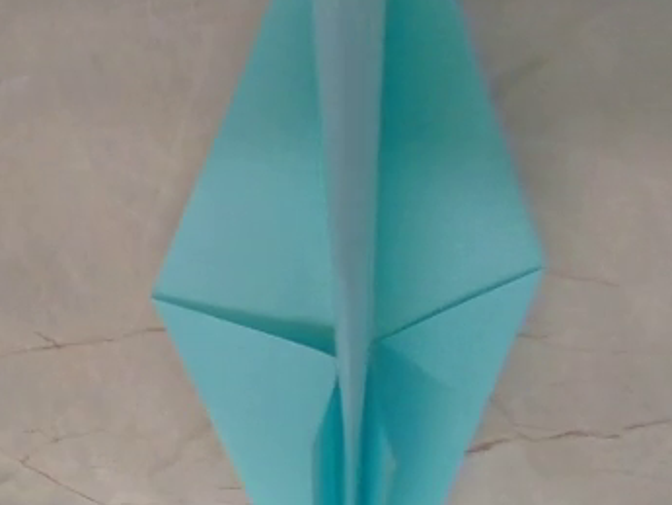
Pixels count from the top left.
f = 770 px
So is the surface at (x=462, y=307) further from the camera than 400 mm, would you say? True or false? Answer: false
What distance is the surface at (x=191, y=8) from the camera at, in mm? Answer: 212 mm
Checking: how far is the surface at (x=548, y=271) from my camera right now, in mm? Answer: 201 mm
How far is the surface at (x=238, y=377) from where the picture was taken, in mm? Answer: 215 mm
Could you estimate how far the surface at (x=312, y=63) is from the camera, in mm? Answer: 208 mm
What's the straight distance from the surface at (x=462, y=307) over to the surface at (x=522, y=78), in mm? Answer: 60 mm
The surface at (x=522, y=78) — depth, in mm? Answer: 200 mm
